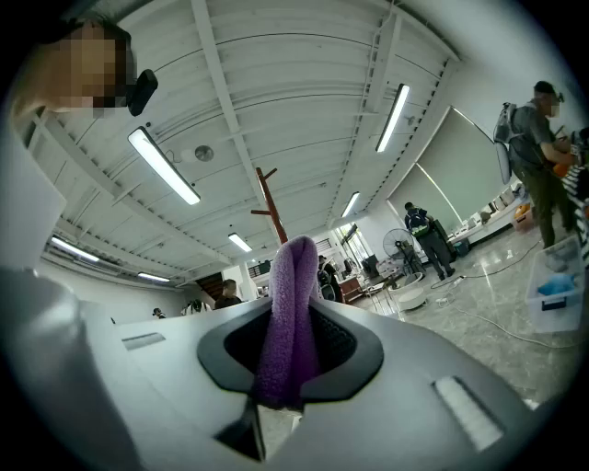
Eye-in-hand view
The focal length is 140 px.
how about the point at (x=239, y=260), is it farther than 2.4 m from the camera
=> Yes.
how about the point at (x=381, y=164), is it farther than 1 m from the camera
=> Yes.
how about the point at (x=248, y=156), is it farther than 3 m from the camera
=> No.
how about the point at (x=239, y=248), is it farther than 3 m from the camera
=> Yes.
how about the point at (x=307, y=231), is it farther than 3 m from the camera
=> Yes.
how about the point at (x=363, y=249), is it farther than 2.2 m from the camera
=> Yes.
